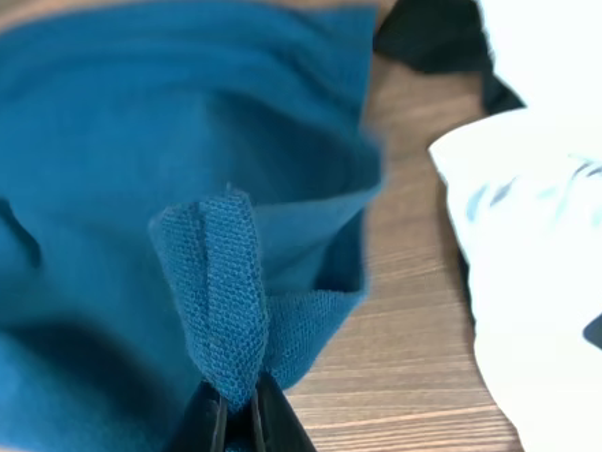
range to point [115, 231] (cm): 43.0
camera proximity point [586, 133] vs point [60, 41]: point [586, 133]
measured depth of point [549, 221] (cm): 35.6
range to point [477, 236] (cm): 37.0
